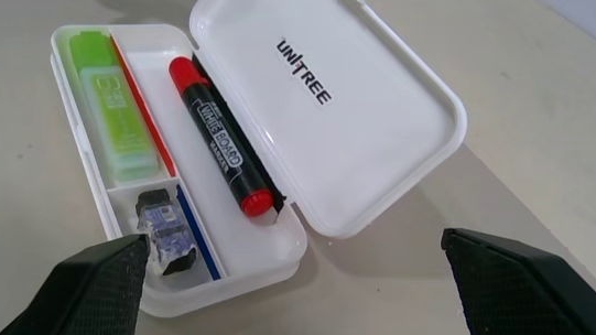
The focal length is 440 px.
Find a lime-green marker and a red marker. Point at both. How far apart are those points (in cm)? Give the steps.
Lime-green marker: pixel (126, 140), depth ≈ 22.1 cm
Red marker: pixel (252, 195), depth ≈ 21.7 cm
Difference in the image plane ≈ 7.1 cm
Depth difference = 22.1 - 21.7 = 0.4 cm
Total distance = √(difference in the image plane² + depth difference²) = √(7.1² + 0.4²) = 7.1 cm
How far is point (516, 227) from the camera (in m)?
0.267
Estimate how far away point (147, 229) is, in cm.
20.2
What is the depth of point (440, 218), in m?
0.257
